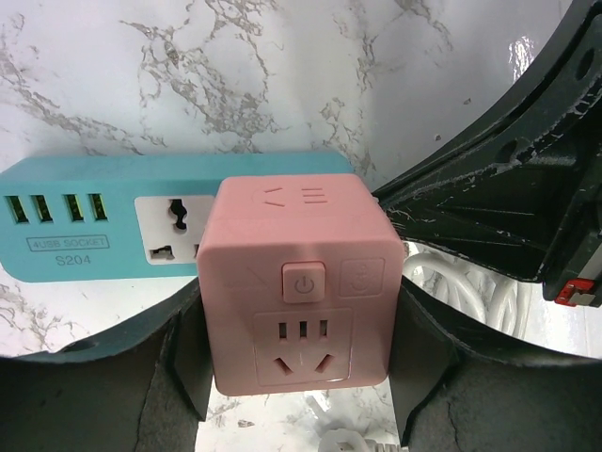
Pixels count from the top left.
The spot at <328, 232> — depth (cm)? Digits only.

10.5

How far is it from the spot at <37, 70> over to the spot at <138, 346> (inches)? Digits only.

6.3

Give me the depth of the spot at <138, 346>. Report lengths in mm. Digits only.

72

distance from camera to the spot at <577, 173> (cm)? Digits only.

11.4

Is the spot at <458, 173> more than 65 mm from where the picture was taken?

Yes

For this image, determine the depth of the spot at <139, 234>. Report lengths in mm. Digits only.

159

